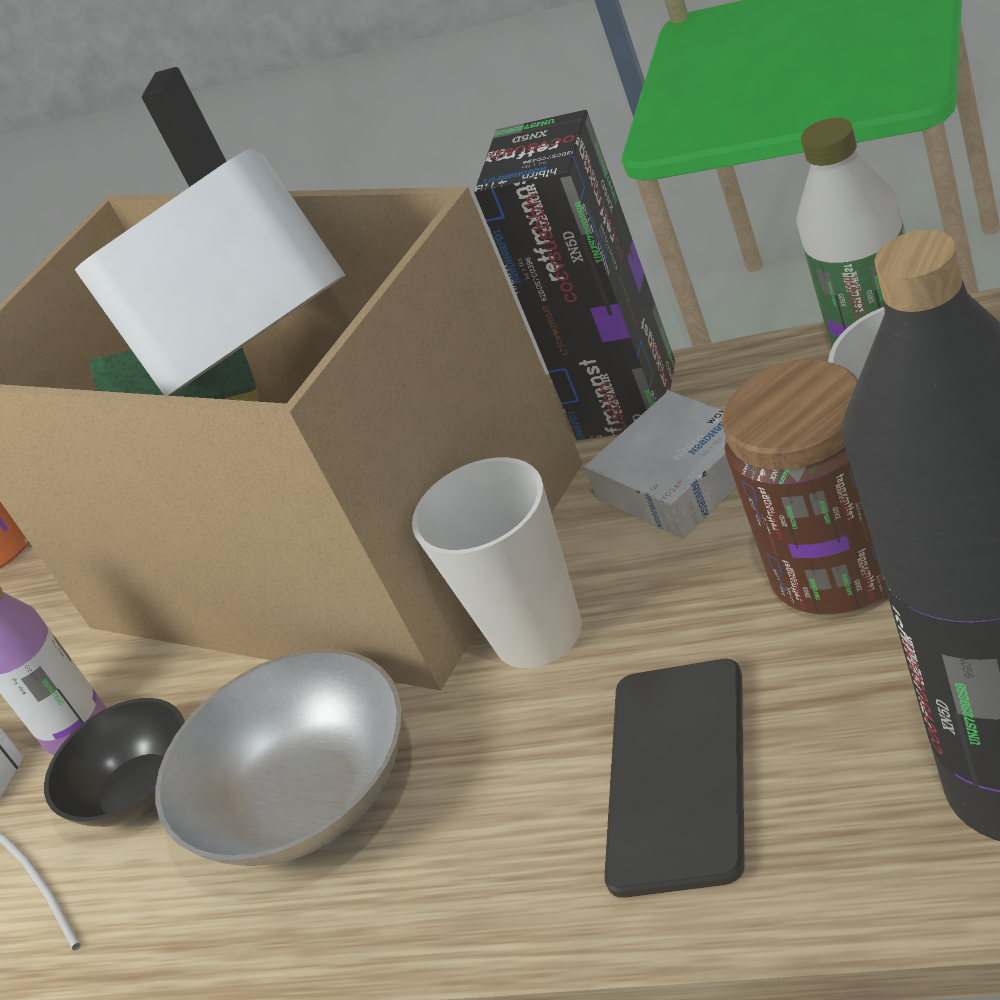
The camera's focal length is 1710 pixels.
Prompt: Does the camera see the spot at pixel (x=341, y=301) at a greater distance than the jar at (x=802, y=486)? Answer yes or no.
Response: Yes.

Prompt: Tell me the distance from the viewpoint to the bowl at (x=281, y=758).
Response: 101.2cm.

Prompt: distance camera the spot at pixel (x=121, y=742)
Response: 106.1cm.

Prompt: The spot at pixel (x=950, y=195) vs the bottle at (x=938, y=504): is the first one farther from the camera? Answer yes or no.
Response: Yes.

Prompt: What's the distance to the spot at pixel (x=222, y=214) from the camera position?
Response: 95.8cm.

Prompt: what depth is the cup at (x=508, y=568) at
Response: 94.1cm.

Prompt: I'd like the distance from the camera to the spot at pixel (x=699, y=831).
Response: 86.1cm.

